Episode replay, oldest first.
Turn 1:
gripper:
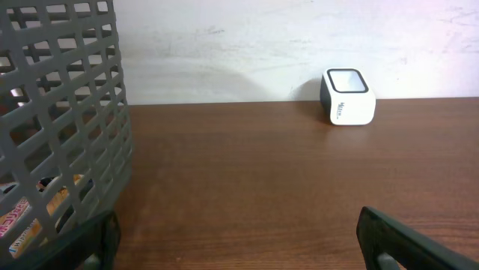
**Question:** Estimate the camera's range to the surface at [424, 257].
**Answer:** I'd estimate 0.062 metres.

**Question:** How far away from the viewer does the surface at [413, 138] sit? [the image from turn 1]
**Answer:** I'd estimate 0.462 metres.

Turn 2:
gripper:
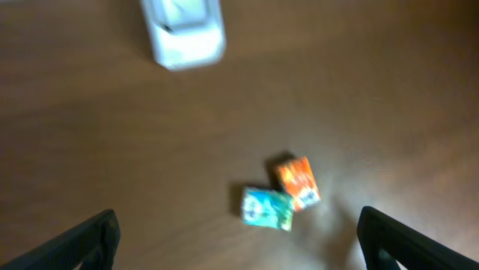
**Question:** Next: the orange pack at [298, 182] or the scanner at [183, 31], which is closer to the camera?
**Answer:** Closer: the scanner

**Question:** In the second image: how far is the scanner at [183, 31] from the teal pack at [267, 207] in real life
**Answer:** Best guess: 0.273 metres.

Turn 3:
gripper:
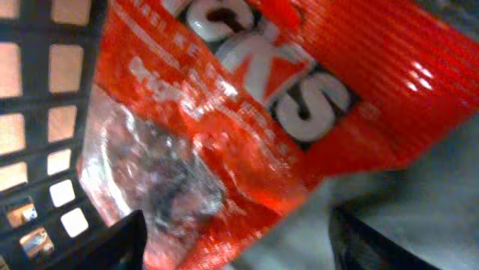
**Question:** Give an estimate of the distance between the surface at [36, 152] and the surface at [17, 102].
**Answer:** Approximately 0.038 metres.

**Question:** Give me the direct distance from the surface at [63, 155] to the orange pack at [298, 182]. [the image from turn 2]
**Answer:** Somewhere around 0.339 metres.

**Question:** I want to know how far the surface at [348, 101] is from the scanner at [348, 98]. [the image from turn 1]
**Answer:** They're about 0.006 metres apart.

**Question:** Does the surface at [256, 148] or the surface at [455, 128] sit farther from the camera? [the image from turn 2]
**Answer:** The surface at [455, 128] is deeper.

